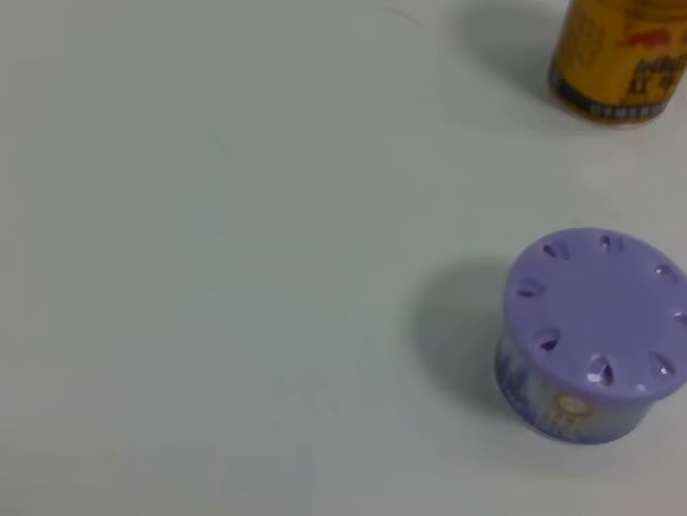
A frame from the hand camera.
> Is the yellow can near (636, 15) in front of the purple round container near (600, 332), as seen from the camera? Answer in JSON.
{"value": false}
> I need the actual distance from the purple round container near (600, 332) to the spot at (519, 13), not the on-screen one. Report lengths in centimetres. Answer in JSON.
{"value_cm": 26.4}
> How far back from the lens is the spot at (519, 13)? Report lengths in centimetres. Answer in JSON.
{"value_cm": 57.8}
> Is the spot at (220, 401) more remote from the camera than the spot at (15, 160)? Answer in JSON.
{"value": false}
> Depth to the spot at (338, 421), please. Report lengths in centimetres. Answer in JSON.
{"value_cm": 40.3}
